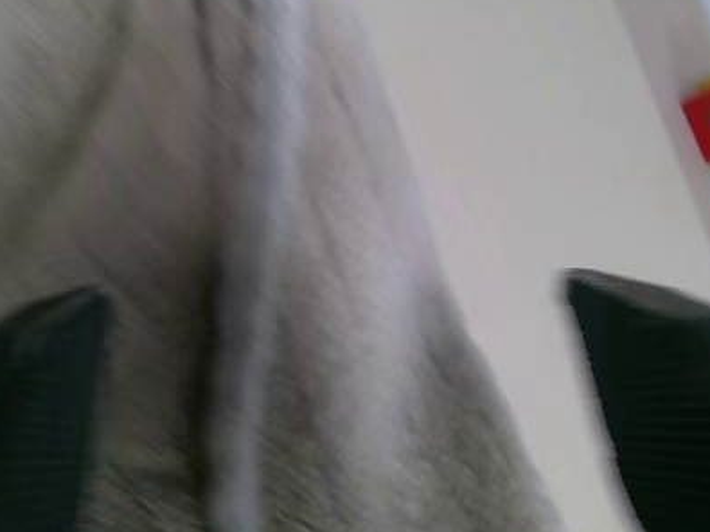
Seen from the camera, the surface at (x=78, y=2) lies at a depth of 12 cm.
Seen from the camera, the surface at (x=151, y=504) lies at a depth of 9 cm.
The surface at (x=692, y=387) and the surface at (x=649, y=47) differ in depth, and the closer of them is the surface at (x=692, y=387).
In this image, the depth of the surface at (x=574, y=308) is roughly 10 cm.
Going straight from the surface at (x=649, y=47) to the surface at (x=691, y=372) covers 39 cm.
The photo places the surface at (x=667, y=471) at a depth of 8 cm.
